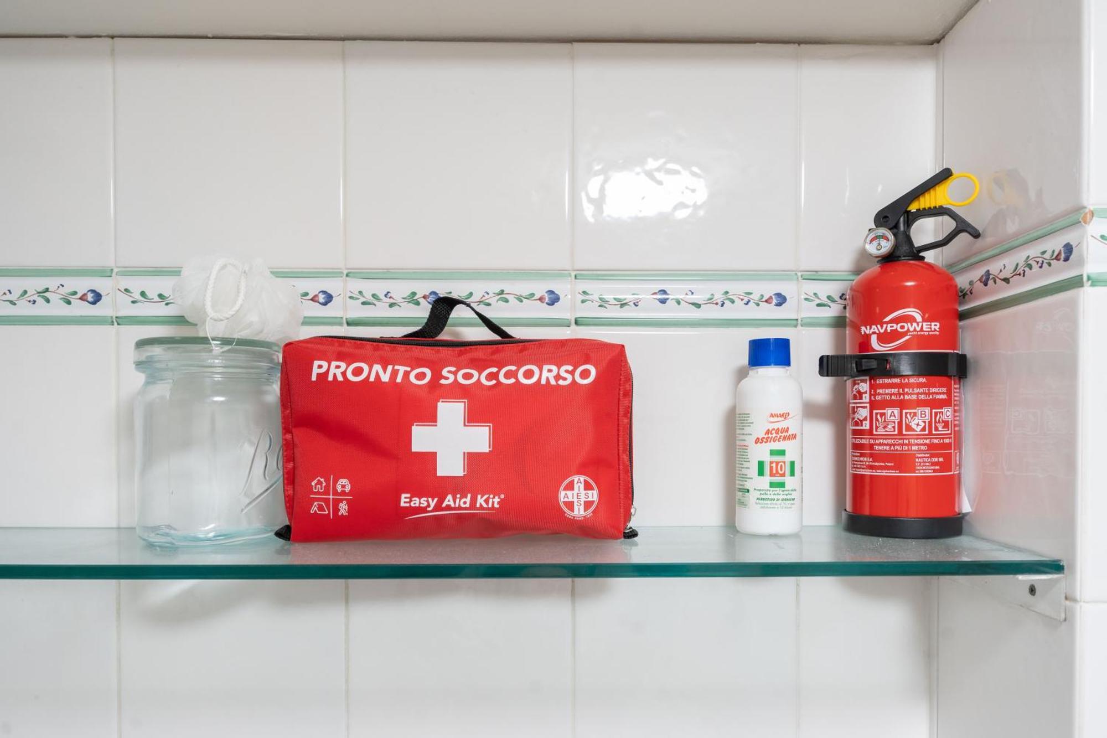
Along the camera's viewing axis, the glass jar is 66.3 cm out.
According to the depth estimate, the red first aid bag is 61.5 cm from the camera.
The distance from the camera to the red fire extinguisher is 63.9 cm.
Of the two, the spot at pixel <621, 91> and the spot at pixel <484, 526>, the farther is the spot at pixel <621, 91>.
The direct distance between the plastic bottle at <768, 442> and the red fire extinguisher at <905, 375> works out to 11.9 cm.
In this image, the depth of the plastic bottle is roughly 65.6 cm.
